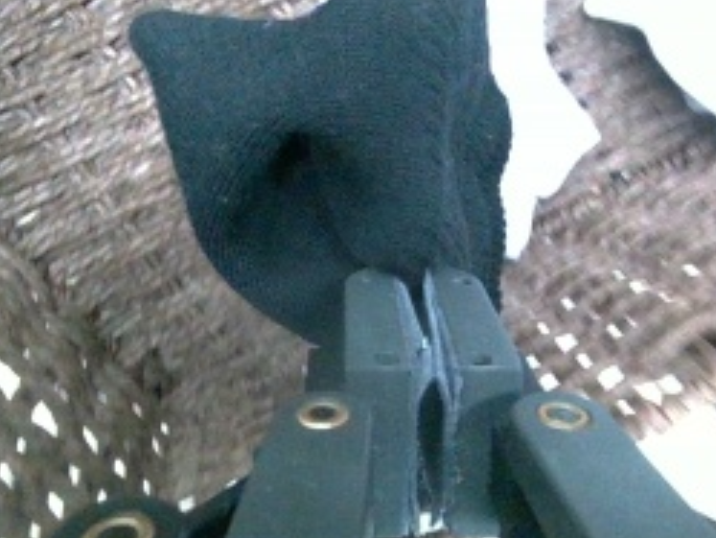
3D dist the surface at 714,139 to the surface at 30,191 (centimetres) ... 24
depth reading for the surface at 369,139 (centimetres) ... 12
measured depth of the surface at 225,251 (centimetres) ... 13
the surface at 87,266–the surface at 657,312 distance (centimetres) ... 17
